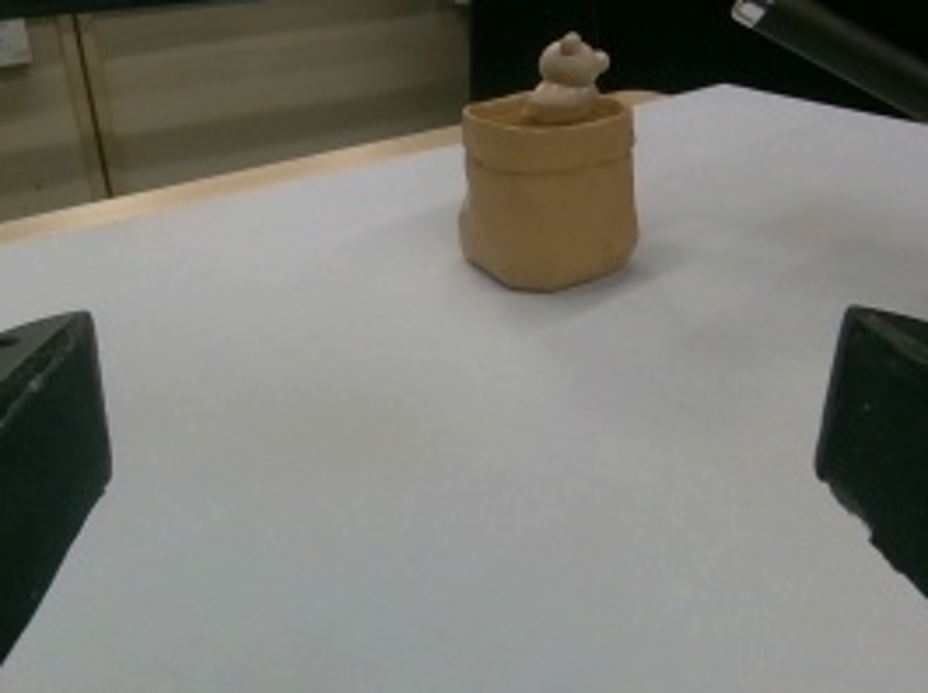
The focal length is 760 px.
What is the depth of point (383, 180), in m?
0.493
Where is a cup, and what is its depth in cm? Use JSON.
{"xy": [551, 187], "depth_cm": 32.1}
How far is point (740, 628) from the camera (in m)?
0.187
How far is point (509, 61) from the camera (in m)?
1.440
